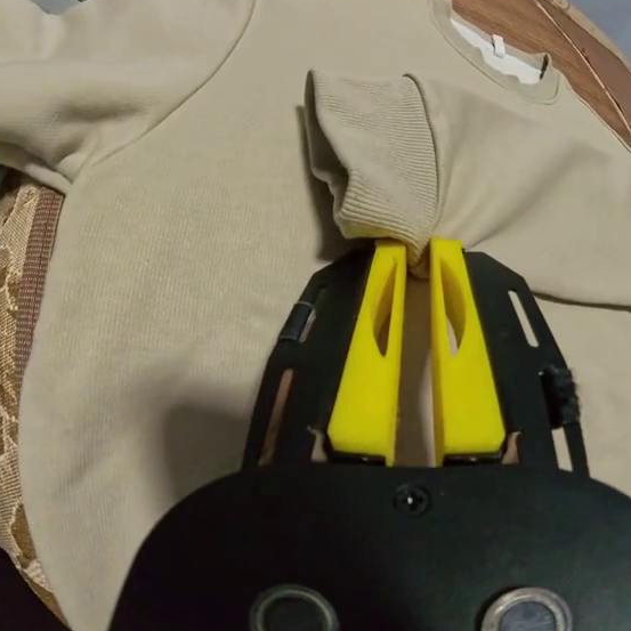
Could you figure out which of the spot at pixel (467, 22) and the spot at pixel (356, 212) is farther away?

the spot at pixel (467, 22)

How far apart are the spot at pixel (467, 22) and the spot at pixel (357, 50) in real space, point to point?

0.235 m

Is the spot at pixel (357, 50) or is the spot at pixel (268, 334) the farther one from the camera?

the spot at pixel (357, 50)

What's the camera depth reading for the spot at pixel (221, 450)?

0.133 m

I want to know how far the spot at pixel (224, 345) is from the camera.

0.142 m

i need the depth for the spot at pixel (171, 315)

0.137 m

